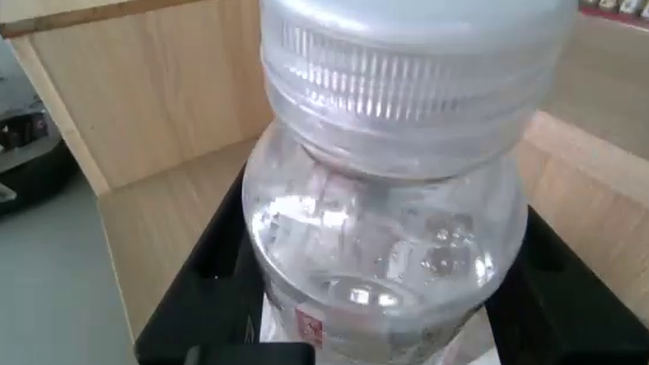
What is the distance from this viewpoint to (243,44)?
559 mm

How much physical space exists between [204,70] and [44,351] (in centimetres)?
95.7

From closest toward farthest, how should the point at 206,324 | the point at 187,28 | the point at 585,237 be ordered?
1. the point at 206,324
2. the point at 585,237
3. the point at 187,28

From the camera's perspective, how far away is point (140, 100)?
532mm

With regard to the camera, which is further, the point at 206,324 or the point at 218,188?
the point at 218,188

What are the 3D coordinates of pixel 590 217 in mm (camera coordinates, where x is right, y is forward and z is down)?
(255, 357, 34)

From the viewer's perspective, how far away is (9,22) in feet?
1.375

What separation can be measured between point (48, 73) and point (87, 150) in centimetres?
11.3

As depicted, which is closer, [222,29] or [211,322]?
[211,322]

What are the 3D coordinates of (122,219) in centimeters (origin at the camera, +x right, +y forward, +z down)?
(-27.8, 52.5, 5.1)

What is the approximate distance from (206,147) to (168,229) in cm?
17.0

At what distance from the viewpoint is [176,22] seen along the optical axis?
0.499 meters

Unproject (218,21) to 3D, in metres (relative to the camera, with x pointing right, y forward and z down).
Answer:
(-0.147, 0.524, -0.223)

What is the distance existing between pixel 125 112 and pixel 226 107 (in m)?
0.144

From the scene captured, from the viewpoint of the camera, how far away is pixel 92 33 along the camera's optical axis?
46.0 centimetres

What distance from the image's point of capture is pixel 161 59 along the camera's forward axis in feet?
1.693

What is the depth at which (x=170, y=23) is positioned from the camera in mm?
496

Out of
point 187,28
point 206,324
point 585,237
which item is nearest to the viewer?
point 206,324

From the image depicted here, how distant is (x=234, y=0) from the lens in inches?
20.37

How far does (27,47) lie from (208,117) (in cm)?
23.3

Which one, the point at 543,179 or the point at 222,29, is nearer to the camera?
the point at 543,179

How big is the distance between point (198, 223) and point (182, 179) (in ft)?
0.351

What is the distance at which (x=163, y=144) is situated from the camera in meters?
0.585
